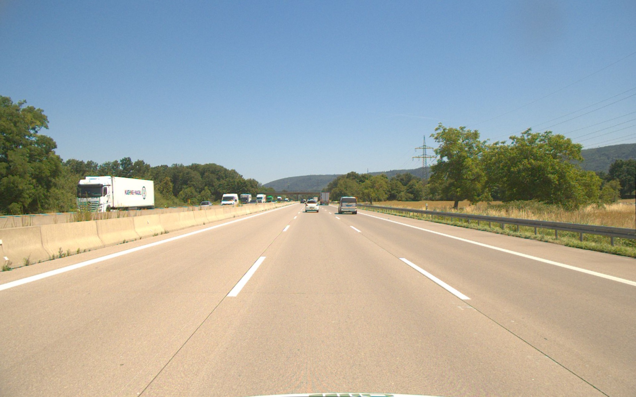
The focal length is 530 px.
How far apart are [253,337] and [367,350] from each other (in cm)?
130

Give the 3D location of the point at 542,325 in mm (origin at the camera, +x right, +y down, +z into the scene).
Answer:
(2723, 1544, 6629)

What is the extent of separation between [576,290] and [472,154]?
69118 millimetres

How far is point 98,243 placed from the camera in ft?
53.4

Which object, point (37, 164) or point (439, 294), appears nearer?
point (439, 294)

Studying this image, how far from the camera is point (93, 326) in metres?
6.51

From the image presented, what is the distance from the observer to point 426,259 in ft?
46.1

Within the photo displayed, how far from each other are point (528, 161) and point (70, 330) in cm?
5417

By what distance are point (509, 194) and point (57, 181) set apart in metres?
59.6

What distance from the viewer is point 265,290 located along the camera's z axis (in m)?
9.00

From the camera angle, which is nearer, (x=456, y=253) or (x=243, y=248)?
(x=456, y=253)

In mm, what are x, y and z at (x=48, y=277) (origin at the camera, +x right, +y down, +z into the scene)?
(-5354, 1527, 10423)

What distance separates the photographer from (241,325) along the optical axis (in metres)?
6.48

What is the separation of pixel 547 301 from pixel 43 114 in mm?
66849

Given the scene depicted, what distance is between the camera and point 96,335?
19.6 feet

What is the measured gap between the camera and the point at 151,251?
15.7m

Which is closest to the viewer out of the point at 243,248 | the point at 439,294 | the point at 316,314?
the point at 316,314

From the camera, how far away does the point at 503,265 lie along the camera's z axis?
41.7ft

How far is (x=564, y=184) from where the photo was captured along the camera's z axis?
172ft

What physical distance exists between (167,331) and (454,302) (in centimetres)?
423

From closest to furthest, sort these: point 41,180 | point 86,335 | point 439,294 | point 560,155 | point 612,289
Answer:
1. point 86,335
2. point 439,294
3. point 612,289
4. point 560,155
5. point 41,180

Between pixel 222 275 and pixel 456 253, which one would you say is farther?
pixel 456 253

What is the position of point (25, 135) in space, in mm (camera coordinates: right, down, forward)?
(-32380, -6204, 58207)
